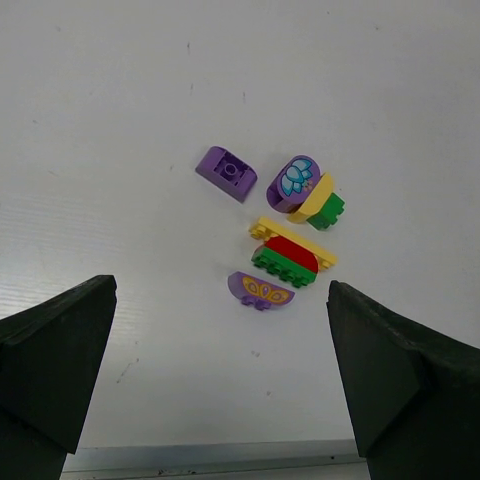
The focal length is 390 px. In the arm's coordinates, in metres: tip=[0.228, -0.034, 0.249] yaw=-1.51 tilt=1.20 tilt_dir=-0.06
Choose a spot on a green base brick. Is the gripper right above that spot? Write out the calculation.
Green base brick: pixel (267, 259)
Spot straight below the gripper: (149, 332)
Gap right in the picture ≈ 0.109 m
Gap up in the picture ≈ 0.073 m
Picture right, in the arm's axes = (cos(yaw), sin(yaw)) = (cos(-1.51), sin(-1.51)) = (0.061, -0.998)
Picture up, in the arm's axes = (-sin(yaw), cos(yaw)) = (0.998, 0.061)
Move = gap right × picture right + gap up × picture up = 0.109 × (0.061, -0.998) + 0.073 × (0.998, 0.061) = (0.080, -0.104) m
Target = tip + move = (0.228, -0.034) + (0.080, -0.104) = (0.308, -0.138) m
Distance to move = √(0.080² + (-0.104)²) = 0.131 m
Lined up (within 0.02 m)? 0.131 ≥ 0.02, so no
